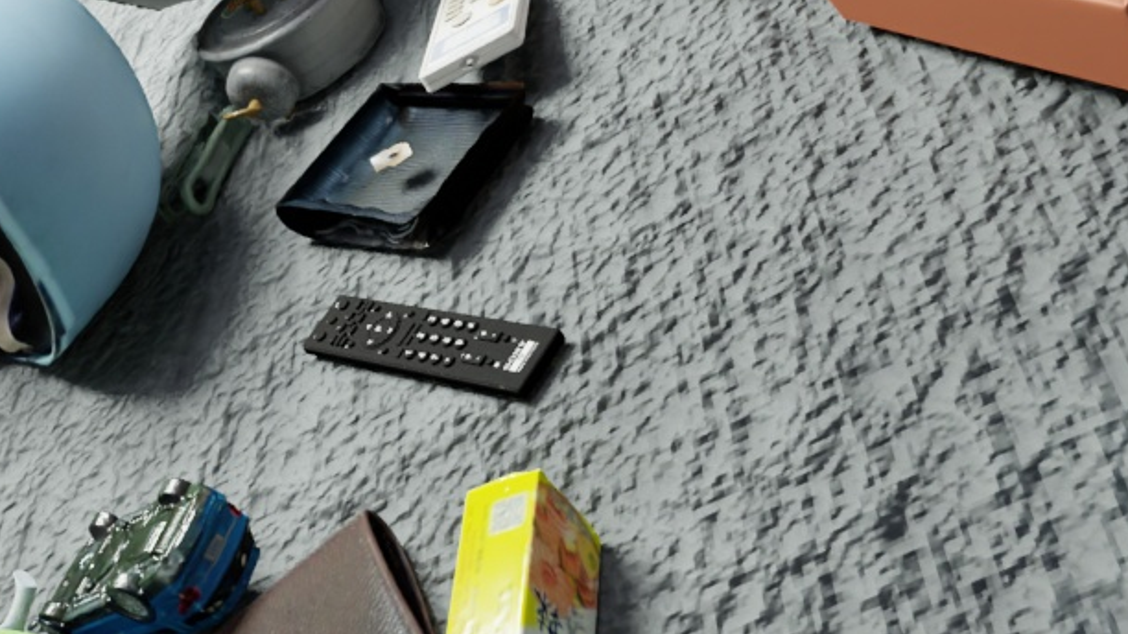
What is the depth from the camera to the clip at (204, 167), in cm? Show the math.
Edge pixels: (236, 106), (175, 220)
True size across the view ≈ 7.0 cm
Size in the image = √((236 - 175)² + (220 - 106)²) = 129 px
Focal length ≈ 1690 px
Distance from the camera = focal length · true size / size in the image = 1690 · 7.0 / 129 = 91.7 cm
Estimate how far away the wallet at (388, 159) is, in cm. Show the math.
Edge pixels: (279, 219), (523, 89)
True size across the view ≈ 12.6 cm
Size in the image = √((523 - 279)² + (219 - 89)²) = 276 px
Distance from the camera = focal length · true size / size in the image = 1690 · 12.6 / 276 = 77.2 cm
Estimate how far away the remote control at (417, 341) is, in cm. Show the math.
Edge pixels: (313, 328), (548, 366)
True size across the view ≈ 9.5 cm
Size in the image = √((548 - 313)² + (366 - 328)²) = 238 px
Distance from the camera = focal length · true size / size in the image = 1690 · 9.5 / 238 = 67.5 cm
